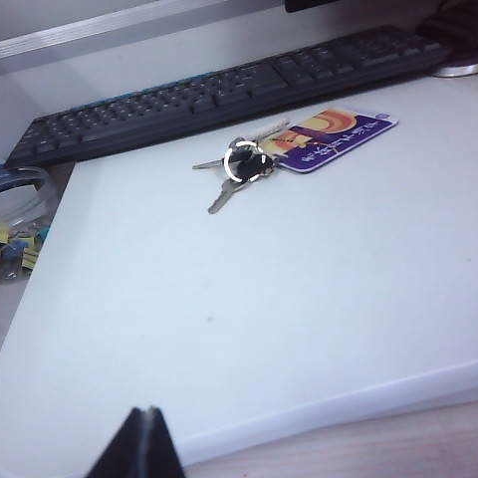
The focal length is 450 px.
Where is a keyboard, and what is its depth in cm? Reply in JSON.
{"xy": [214, 95], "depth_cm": 45.8}
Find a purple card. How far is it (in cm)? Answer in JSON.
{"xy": [334, 138], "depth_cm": 36.5}
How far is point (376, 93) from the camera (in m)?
0.44
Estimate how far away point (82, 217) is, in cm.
36.0
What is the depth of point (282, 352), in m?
0.21
